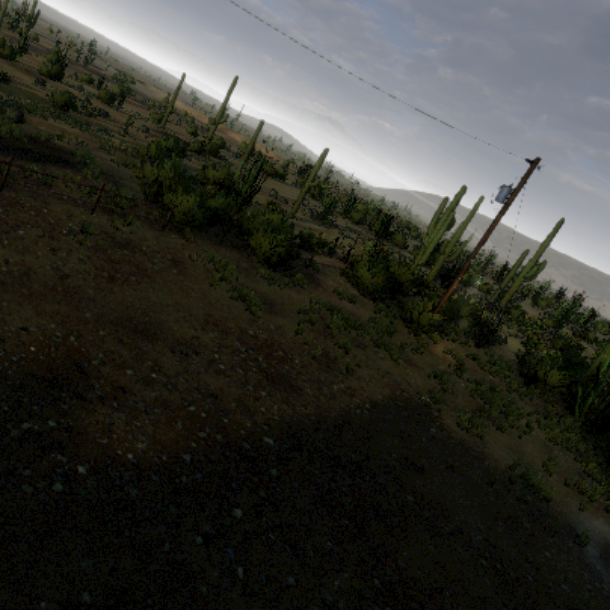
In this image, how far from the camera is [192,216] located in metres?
15.4

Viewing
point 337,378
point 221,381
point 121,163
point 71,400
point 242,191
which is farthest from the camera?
point 242,191

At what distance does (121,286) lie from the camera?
10.3 metres

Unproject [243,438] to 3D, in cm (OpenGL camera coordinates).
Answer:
(-102, -211, -786)

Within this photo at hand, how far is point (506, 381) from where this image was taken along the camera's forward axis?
2104 centimetres

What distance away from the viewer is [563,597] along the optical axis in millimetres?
9213

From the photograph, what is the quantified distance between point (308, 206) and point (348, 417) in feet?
138

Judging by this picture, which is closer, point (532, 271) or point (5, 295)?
point (5, 295)

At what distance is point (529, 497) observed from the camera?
12.4m

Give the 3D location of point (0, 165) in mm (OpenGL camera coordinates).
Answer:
(-8932, 4085, -12831)

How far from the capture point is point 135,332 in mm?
8766

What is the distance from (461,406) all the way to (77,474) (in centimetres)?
1289

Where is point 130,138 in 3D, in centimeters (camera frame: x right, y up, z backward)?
(-1374, 1312, -3555)

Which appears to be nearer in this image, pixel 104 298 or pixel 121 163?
pixel 104 298

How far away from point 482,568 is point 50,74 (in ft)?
190

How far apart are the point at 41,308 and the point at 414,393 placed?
10587mm

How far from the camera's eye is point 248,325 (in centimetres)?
1230

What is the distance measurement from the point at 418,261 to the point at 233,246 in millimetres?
18861

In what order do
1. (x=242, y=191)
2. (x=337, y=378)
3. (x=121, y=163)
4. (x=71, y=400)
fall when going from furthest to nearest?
(x=242, y=191) → (x=121, y=163) → (x=337, y=378) → (x=71, y=400)

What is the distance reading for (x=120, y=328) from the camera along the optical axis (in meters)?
8.53

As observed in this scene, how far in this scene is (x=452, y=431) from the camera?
1365 centimetres

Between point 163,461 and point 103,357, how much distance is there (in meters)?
2.25

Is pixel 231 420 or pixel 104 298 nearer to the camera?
pixel 231 420
